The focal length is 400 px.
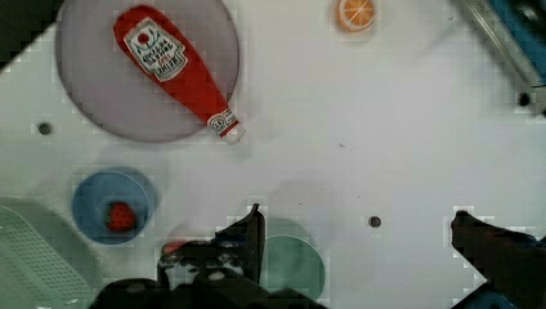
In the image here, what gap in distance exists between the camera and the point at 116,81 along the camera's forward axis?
52.7cm

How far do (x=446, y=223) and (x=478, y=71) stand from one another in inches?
8.76

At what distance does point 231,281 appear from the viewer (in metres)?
0.098

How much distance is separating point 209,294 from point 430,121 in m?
0.544

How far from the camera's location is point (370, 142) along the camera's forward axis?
575 mm

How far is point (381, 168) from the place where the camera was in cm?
57.1

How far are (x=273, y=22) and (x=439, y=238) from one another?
1.234 ft

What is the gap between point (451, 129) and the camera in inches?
22.67

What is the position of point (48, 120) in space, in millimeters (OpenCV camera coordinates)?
(-313, -40, 541)

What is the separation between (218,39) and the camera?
20.52 inches

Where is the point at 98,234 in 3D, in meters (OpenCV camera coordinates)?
(-0.243, 0.114, 0.537)

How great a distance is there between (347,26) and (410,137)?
0.599 ft

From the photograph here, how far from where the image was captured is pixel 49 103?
540mm

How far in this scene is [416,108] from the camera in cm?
57.8

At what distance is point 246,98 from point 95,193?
0.243 m

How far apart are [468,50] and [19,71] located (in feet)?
2.052

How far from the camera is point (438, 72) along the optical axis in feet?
1.872

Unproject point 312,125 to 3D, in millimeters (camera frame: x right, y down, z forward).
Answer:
(48, -36, 578)
